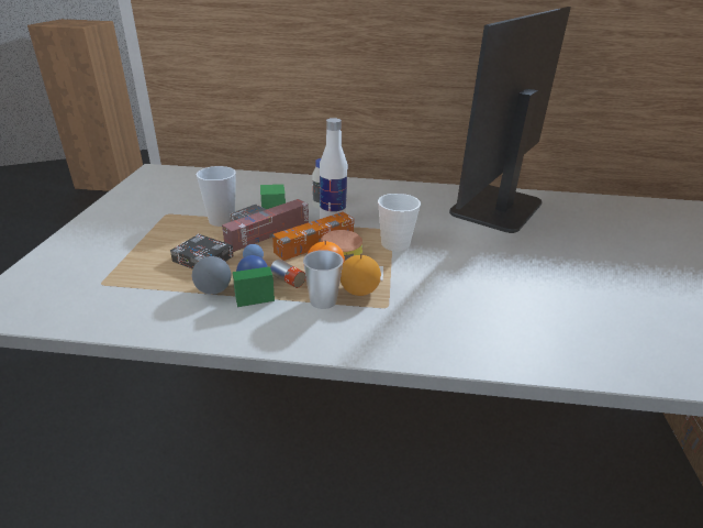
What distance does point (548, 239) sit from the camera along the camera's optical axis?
108.2 centimetres

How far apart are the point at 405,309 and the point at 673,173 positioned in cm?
100.3

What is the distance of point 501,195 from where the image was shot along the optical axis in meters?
1.157

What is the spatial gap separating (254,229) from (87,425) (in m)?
1.011

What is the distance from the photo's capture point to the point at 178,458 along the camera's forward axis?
1456 mm

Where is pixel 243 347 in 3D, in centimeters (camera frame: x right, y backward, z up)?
(-16.7, -76.0, -12.8)

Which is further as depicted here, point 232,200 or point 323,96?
point 323,96

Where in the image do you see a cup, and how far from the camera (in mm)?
[218, 193], 1037 mm

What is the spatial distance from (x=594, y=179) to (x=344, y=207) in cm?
77.9

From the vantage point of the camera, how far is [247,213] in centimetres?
106.4

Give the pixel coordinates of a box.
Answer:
(200,250)

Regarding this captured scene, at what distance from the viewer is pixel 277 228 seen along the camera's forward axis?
1.053 meters

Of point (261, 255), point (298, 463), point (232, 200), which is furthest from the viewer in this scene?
point (298, 463)

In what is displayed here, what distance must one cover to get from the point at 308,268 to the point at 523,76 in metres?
0.632

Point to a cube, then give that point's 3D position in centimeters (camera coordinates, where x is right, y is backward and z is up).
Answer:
[272,195], at (-17.8, -111.3, 15.5)

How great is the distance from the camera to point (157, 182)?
1.287 meters

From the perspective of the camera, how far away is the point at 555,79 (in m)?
1.268

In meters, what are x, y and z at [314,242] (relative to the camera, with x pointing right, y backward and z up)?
(-0.075, -1.004, 0.044)

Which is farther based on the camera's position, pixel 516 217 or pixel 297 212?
pixel 516 217

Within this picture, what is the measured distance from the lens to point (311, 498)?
1359mm

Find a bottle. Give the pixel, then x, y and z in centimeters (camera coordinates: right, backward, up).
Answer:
(333,173), at (-3.8, -102.9, 19.0)
